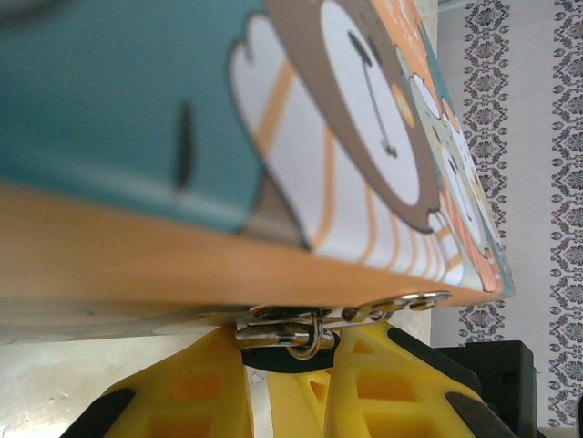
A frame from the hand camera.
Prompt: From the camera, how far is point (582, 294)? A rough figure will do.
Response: 22 inches.

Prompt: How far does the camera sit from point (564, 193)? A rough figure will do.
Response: 22 inches.

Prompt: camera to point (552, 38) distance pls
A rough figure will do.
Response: 23 inches.

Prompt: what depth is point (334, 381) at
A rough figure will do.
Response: 3 inches.

